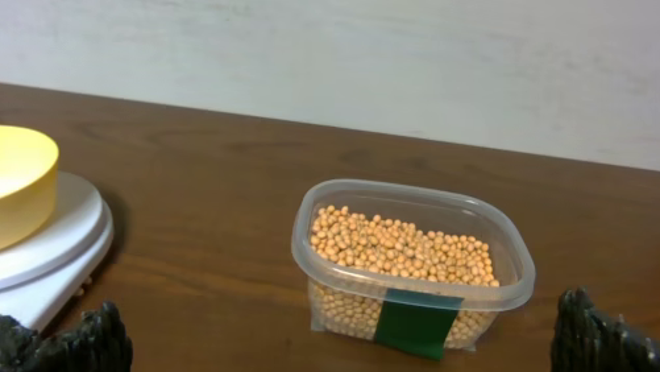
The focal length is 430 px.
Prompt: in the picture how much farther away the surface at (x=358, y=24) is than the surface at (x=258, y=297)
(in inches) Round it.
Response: 9 inches

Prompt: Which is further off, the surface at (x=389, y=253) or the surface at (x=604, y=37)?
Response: the surface at (x=604, y=37)

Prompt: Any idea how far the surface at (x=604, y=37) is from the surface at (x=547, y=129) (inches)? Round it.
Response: 5 inches

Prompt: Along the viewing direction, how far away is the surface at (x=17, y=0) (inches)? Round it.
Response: 22 inches

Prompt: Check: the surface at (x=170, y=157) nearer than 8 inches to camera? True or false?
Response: false

